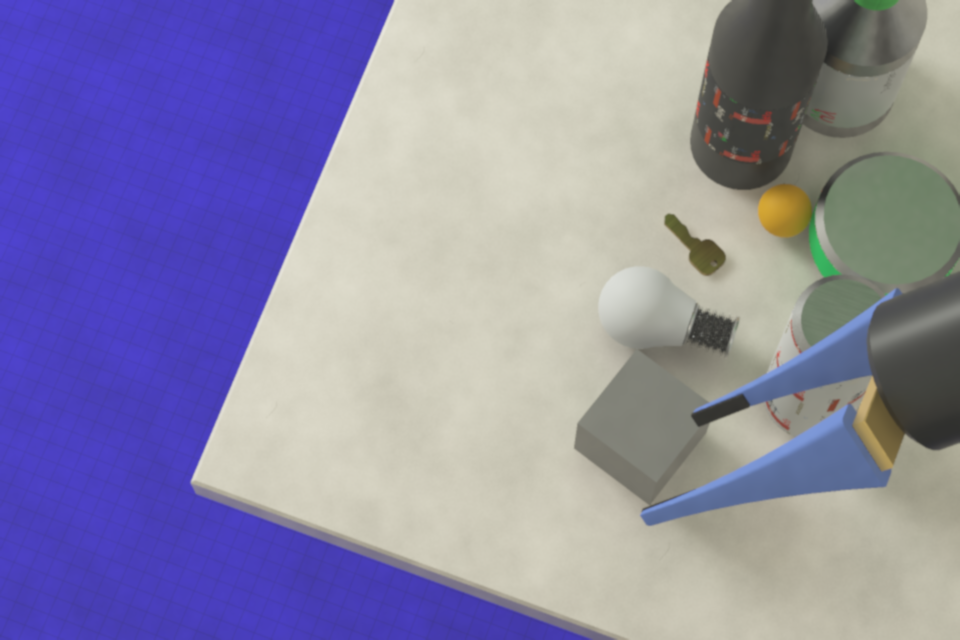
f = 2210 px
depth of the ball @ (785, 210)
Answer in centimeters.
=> That's 124 centimetres.
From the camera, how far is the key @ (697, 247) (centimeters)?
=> The depth is 126 centimetres.
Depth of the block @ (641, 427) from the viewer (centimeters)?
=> 118 centimetres, roughly.
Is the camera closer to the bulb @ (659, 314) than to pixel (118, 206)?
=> Yes.
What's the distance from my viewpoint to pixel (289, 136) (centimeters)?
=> 221 centimetres, roughly.
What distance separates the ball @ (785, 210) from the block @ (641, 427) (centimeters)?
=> 16 centimetres or so.
